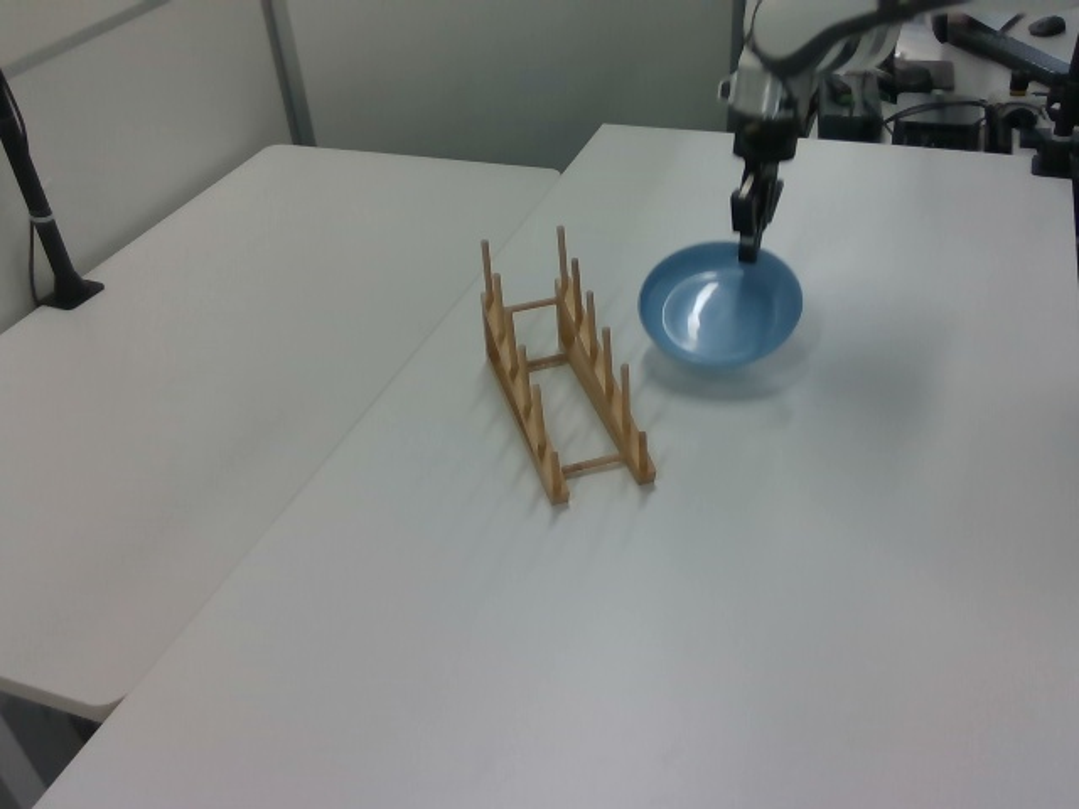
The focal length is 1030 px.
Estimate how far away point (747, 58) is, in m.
1.193
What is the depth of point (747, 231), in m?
1.273
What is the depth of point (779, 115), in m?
1.208
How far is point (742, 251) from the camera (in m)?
1.290
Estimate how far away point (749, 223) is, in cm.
125.9
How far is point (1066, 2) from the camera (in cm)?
93.3
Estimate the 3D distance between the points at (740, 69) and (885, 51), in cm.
16.5
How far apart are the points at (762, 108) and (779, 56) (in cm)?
13.5
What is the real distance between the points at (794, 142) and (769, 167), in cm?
4.2
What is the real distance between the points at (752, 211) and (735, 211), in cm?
2.1
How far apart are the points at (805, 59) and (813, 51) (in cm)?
1.3
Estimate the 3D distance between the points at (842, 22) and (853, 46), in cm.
7.0
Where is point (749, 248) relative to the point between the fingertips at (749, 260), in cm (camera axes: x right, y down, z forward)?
-0.5, -1.2, -2.3
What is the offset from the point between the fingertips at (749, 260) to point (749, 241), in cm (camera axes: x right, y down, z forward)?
-0.5, -2.0, -2.6
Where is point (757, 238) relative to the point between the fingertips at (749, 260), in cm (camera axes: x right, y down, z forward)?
0.5, -2.4, -2.5
